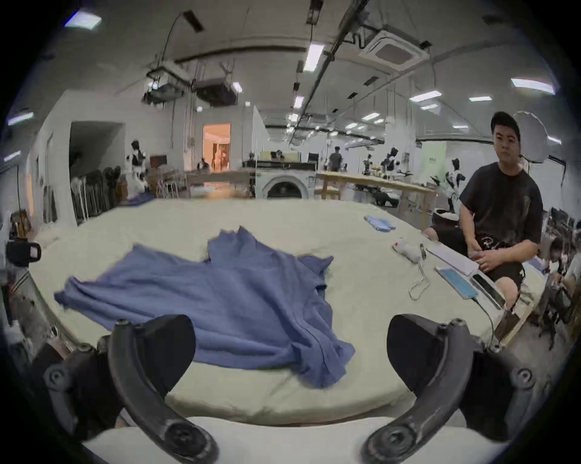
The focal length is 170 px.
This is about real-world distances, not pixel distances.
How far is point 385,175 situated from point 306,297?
4714 mm

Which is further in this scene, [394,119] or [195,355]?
[394,119]

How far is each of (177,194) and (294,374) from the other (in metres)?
5.043

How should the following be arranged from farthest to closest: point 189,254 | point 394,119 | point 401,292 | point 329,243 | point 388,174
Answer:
point 394,119 > point 388,174 > point 329,243 > point 189,254 > point 401,292

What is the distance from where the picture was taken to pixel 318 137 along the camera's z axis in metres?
7.413

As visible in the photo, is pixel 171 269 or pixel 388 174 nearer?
pixel 171 269

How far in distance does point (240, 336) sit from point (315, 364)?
0.114 m

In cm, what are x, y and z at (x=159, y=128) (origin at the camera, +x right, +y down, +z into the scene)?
(-441.1, -350.1, 398.0)

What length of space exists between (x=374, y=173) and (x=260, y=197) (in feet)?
19.293

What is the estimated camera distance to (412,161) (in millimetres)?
5175

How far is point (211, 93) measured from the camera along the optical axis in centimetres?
386.0

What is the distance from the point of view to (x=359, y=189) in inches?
246.26

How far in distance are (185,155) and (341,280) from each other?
21.849ft

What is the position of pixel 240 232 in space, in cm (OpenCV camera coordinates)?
(-16.1, 0.0, 54.2)

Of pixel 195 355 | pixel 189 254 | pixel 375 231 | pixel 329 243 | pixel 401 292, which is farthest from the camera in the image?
pixel 375 231

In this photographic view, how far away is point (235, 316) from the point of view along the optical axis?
0.252m

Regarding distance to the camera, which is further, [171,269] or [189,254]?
[189,254]

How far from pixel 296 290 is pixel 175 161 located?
264.18 inches

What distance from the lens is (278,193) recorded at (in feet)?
5.516

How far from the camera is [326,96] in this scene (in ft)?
22.135

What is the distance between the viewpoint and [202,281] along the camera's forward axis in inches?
12.65

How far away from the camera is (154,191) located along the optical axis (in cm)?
309.7

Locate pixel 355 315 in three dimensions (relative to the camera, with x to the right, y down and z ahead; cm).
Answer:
(11.7, 15.0, 27.3)
